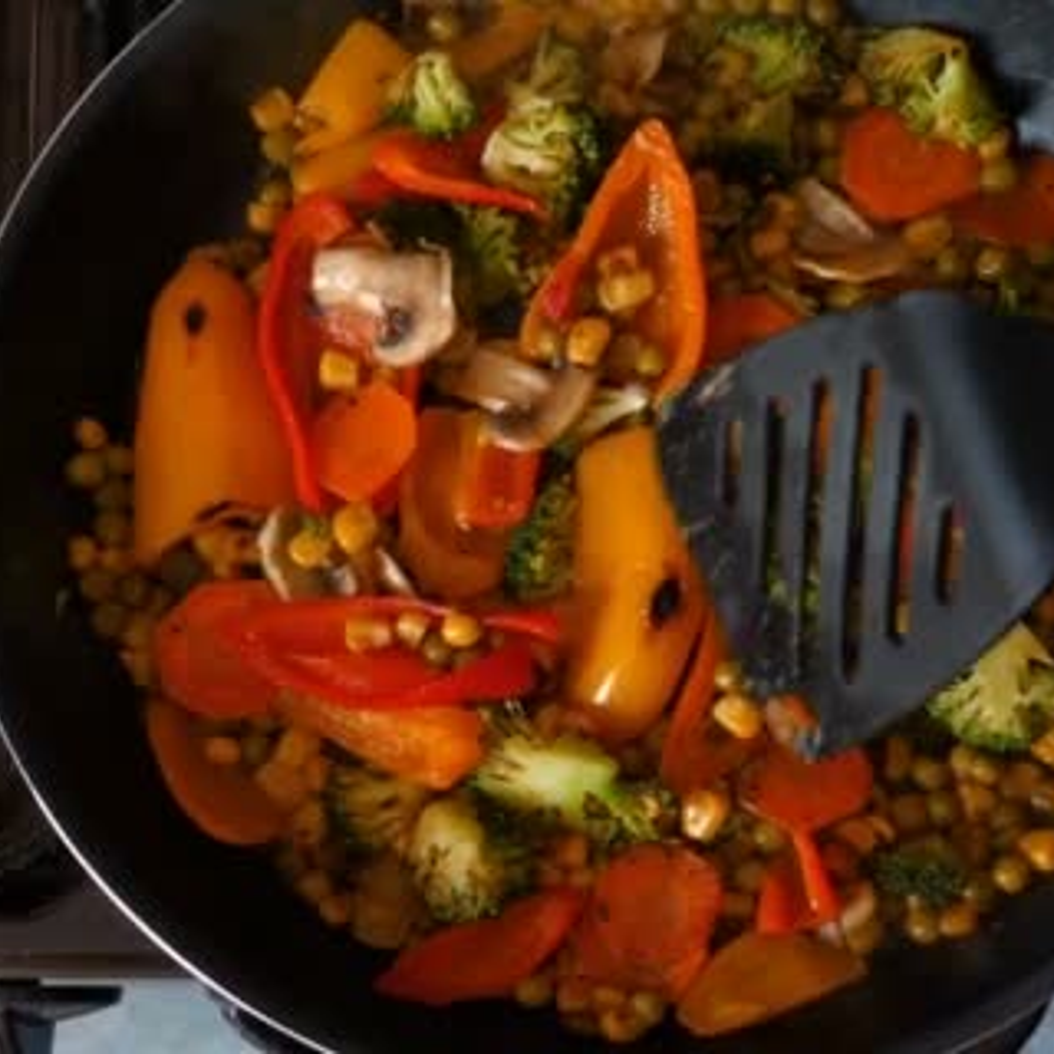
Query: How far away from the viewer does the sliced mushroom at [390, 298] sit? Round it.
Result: Somewhere near 27 in.
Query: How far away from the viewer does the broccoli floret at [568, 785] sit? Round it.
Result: Somewhere near 27 in.
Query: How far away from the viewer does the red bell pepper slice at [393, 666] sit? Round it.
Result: Somewhere near 27 in.
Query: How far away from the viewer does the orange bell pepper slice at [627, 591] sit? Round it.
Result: Somewhere near 27 in.
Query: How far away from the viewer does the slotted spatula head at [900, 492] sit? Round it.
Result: Somewhere near 24 in.
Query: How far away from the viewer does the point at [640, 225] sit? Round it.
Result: Somewhere near 27 in.
